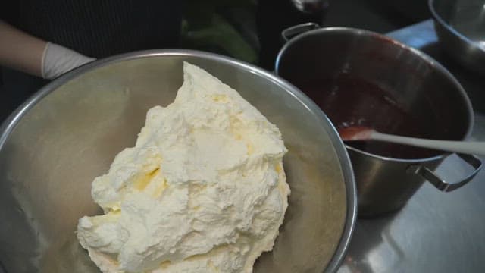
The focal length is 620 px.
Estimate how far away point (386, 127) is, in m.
1.012
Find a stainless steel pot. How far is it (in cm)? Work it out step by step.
Location: (401, 84)
Edge pixels: (307, 23), (454, 189)
Size in the image = sqrt((454 - 307)^2 + (189 - 23)^2) = 222 px
Actual size ≈ 36.1 cm
Depth = focal length * actual size / size in the image = 620 * 36.1 / 222 = 100.8 cm
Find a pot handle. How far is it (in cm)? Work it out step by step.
Location: (441, 181)
Edge pixels: (408, 171), (481, 167)
Size in the image = sqrt((481 - 408)^2 + (171 - 167)^2) = 73 px
Actual size ≈ 10.1 cm
Depth = focal length * actual size / size in the image = 620 * 10.1 / 73 = 85.8 cm
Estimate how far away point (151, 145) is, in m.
0.788
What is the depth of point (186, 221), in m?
0.749
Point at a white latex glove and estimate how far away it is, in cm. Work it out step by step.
Location: (61, 61)
Edge pixels: (42, 64), (95, 58)
Size in the image = sqrt((95 - 42)^2 + (64 - 58)^2) = 53 px
Actual size ≈ 8.5 cm
Depth = focal length * actual size / size in the image = 620 * 8.5 / 53 = 99.4 cm
